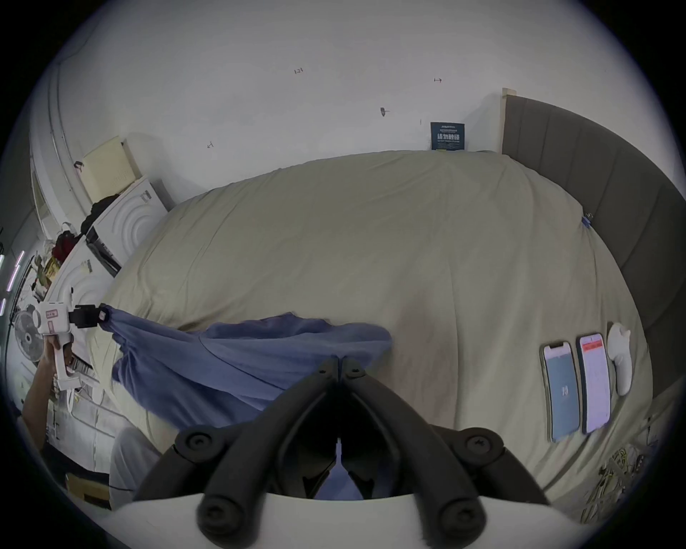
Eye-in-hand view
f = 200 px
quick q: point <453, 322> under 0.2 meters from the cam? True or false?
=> False.
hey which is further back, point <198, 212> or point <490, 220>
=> point <198, 212>
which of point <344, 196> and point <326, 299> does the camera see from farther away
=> point <344, 196>
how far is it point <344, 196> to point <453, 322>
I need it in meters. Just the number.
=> 0.418
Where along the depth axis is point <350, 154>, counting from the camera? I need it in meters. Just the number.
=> 0.904
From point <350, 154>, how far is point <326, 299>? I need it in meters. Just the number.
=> 0.870
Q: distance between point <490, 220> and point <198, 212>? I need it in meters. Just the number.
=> 1.089
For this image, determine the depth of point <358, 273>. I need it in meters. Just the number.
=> 0.339
